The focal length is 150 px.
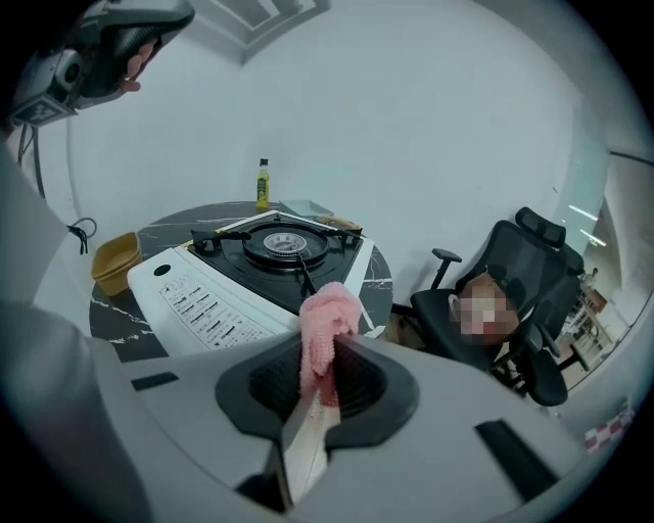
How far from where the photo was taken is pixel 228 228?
24.7 centimetres

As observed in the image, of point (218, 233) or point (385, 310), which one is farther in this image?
point (385, 310)

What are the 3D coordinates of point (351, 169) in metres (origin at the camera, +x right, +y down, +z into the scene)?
(0.143, -0.482, 0.766)

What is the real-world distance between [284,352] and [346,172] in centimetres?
88.8

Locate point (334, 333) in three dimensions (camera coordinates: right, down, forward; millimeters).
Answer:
(7, 51, 97)

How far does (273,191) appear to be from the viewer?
93.1 centimetres

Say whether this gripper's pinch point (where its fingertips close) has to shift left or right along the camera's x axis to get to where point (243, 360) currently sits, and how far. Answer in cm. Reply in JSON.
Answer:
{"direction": "left", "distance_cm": 3.1}

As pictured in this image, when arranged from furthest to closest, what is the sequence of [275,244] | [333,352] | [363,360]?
[275,244] > [333,352] > [363,360]

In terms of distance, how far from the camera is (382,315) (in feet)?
0.832

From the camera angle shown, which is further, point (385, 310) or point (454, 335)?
point (454, 335)

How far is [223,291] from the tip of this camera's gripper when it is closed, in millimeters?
99

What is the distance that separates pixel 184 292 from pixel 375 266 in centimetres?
38.4

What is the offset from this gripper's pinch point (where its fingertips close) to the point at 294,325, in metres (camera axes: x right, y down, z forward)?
(-0.018, 0.004, 0.015)

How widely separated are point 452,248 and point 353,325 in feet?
3.583

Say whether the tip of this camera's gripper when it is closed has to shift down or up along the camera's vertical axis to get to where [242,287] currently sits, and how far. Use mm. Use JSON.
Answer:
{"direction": "up", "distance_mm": 22}

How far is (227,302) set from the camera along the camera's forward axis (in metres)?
0.124

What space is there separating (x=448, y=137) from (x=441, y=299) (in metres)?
0.886

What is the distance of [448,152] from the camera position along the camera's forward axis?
0.588 m

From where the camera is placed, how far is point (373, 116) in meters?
0.603

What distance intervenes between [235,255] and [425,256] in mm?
1056

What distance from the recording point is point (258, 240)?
23.0 centimetres

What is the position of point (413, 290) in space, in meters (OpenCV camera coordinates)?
(0.662, 0.247, 1.047)

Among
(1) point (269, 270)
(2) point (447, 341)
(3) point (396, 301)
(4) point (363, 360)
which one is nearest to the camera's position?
(4) point (363, 360)

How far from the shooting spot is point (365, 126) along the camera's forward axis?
2.088 ft

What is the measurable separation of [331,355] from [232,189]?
114.1 cm

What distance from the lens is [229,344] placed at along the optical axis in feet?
0.307

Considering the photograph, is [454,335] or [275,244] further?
[454,335]
